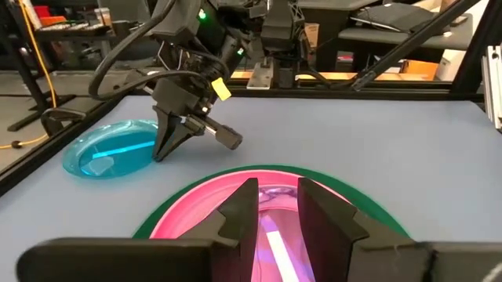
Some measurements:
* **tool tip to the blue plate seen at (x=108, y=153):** 366 millimetres
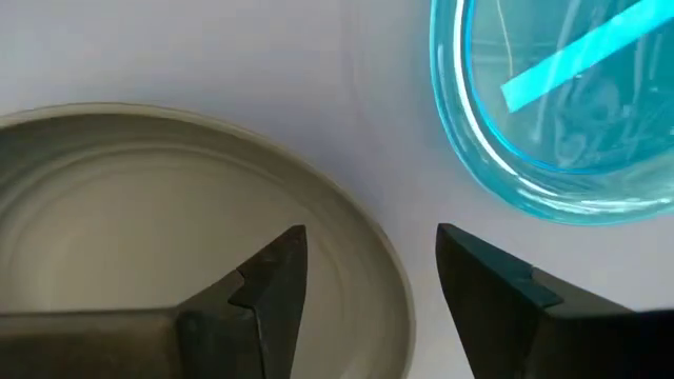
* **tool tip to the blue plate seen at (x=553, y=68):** 90 millimetres
